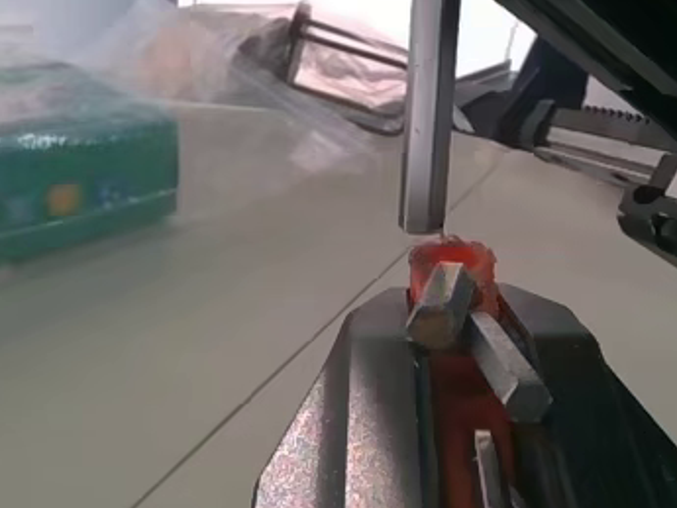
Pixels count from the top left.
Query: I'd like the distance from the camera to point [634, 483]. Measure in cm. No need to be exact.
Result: 6
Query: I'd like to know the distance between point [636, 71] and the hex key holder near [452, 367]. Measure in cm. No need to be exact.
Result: 4
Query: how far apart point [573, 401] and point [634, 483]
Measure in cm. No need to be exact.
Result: 1
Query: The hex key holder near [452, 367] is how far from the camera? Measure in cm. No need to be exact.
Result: 8
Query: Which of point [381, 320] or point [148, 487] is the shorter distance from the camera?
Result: point [381, 320]
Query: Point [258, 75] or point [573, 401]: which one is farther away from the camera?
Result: point [258, 75]
